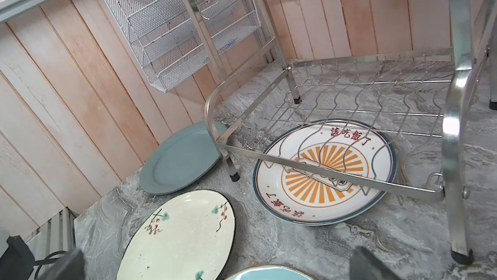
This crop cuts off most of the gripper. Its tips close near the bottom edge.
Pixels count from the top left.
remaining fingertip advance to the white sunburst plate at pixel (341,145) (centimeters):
31.6
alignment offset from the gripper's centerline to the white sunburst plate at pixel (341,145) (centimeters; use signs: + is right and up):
19.9, -16.2
